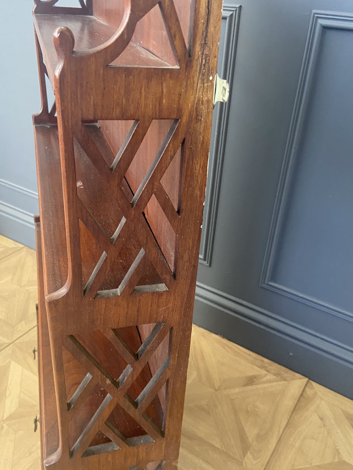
Question: Grasp planning: width of the wooden fretwork panel at (116, 387)?
(1) 26.8 cm
(2) 14.3 cm
Answer: (2)

Question: What does the curved wooden scroll finial at (63, 41) measure across?
(1) 3.3 cm
(2) 1.9 cm
Answer: (2)

Question: Which one is closer to the lens, the curved wooden scroll finial at (63, 41) or the wooden fretwork panel at (116, 387), in this image?
(1) the curved wooden scroll finial
(2) the wooden fretwork panel
Answer: (1)

